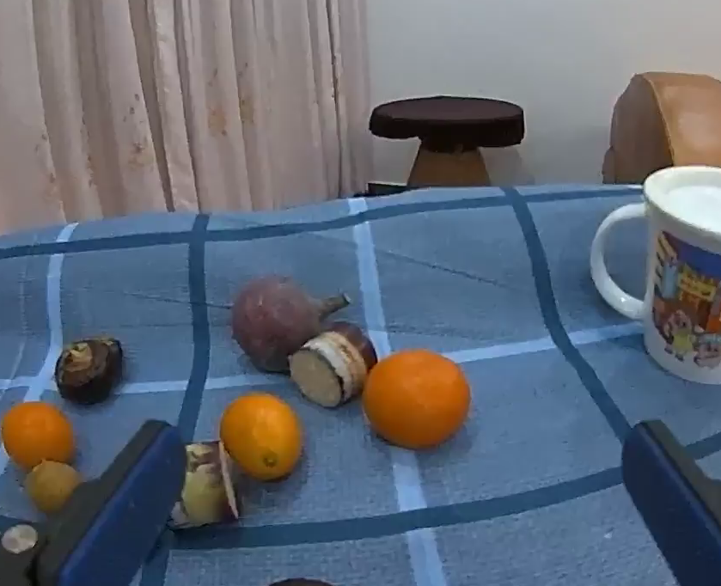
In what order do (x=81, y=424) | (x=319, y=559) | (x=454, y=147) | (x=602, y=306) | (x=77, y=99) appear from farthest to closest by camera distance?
(x=454, y=147) → (x=77, y=99) → (x=602, y=306) → (x=81, y=424) → (x=319, y=559)

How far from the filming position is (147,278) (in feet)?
1.03

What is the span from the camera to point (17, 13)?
88.5 centimetres

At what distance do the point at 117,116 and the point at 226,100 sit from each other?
0.48 m

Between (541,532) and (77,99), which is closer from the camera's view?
(541,532)

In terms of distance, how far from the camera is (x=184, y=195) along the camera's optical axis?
58.45 inches

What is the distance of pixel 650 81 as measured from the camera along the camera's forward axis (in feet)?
3.72

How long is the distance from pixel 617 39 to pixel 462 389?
2316 mm

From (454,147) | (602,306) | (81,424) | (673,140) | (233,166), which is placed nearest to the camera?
(81,424)

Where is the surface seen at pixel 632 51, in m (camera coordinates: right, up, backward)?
(1.181, 1.062, -1.919)

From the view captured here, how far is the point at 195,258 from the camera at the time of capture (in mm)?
318

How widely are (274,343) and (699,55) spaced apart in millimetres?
2401

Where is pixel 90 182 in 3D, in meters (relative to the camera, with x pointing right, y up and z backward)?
(-0.709, 0.280, -1.228)

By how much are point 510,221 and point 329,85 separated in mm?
2017

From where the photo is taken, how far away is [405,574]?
17.0 cm

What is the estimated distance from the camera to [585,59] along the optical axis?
2.03 metres

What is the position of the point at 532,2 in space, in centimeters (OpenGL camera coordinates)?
(74.7, 129.6, -199.8)

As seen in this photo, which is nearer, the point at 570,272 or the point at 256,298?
the point at 256,298

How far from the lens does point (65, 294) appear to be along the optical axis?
309 mm

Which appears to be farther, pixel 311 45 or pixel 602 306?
pixel 311 45

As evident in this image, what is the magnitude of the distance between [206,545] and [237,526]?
1.5 cm

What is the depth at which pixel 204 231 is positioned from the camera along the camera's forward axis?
0.33 metres

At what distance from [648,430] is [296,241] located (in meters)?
0.26
